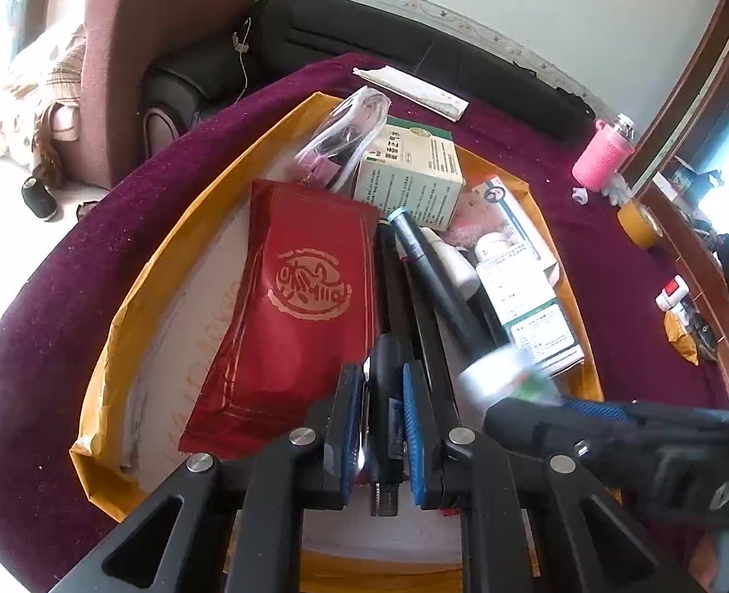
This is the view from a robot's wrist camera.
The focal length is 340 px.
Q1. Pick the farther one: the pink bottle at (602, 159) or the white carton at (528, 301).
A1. the pink bottle

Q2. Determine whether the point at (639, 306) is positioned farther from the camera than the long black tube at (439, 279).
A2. yes

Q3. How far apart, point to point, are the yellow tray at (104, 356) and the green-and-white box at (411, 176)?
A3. ~18.8 cm

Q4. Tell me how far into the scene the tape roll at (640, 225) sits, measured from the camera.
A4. ~47.7 cm

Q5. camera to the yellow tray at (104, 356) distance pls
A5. ~8.0 cm

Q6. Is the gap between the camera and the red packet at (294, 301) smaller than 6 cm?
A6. no

